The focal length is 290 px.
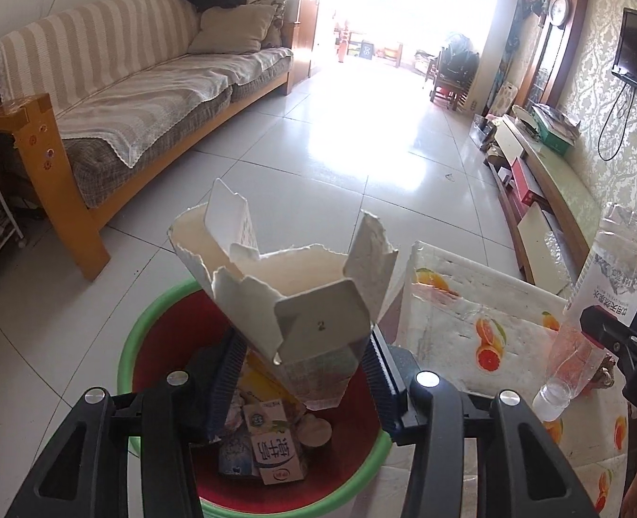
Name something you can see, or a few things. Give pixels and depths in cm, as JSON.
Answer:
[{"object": "cushion", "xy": [231, 30], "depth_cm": 131.2}]

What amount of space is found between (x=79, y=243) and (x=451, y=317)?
92.6cm

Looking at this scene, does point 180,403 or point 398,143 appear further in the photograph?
point 398,143

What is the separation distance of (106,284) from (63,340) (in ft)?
0.776

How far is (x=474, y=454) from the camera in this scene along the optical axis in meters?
0.222

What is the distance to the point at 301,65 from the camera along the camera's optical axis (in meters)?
2.069

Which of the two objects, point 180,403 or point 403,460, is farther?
point 403,460

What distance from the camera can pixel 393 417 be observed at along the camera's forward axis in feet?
0.226

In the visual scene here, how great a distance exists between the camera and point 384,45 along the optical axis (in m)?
3.613

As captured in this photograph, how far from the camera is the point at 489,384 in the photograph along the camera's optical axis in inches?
10.93

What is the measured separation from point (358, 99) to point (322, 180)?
4.423 feet

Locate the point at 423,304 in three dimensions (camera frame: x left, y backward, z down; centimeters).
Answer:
(-13.0, -33.9, 5.7)

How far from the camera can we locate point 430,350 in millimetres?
300

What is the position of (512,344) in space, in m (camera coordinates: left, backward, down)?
(-0.264, -0.318, 0.117)

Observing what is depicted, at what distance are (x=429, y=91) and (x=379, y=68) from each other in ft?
3.254

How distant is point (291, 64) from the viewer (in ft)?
5.460

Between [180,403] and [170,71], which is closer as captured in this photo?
[180,403]

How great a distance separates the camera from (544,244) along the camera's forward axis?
90.6cm
